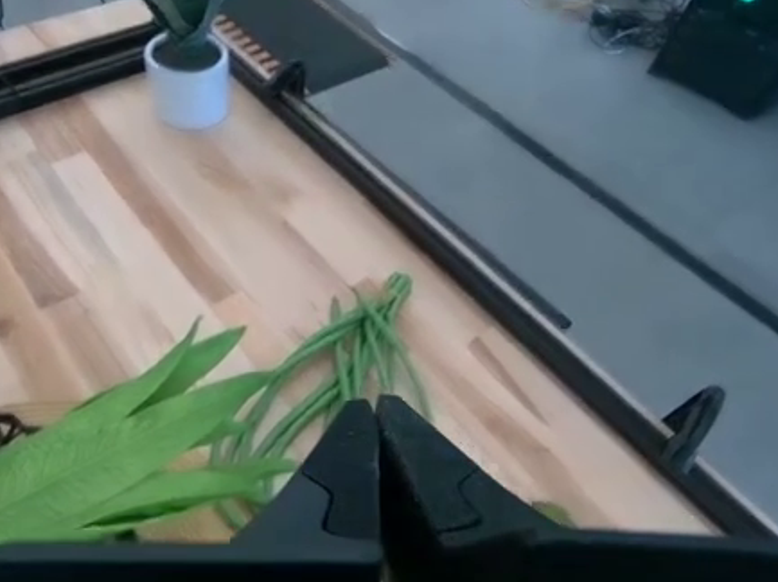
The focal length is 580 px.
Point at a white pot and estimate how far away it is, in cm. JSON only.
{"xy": [191, 90], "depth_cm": 67.4}
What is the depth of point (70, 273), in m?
0.574
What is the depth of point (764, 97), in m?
2.399
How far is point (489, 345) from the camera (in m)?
0.568
